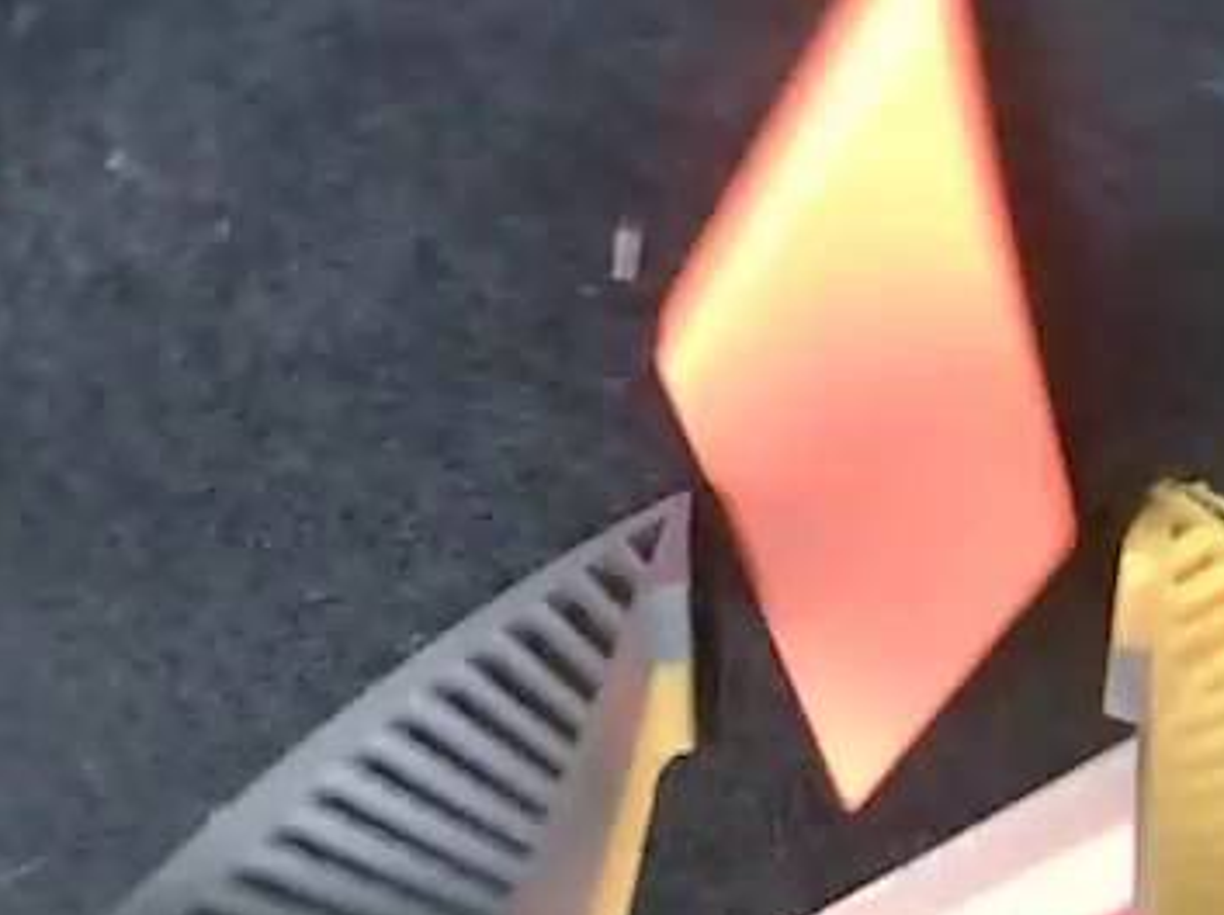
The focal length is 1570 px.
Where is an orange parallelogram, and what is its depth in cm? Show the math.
Location: (861, 365)
Edges: (671, 402), (1034, 329)
Span in pixels = √((1034 - 671)² + (402 - 329)²) = 370 px
True span ≈ 2.6 cm
Distance = focal length × true span / span in pixels = 1570 × 2.6 / 370 = 11.0 cm
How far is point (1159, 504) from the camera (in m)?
0.12
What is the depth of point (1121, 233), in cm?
10.9
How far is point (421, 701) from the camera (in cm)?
9.9
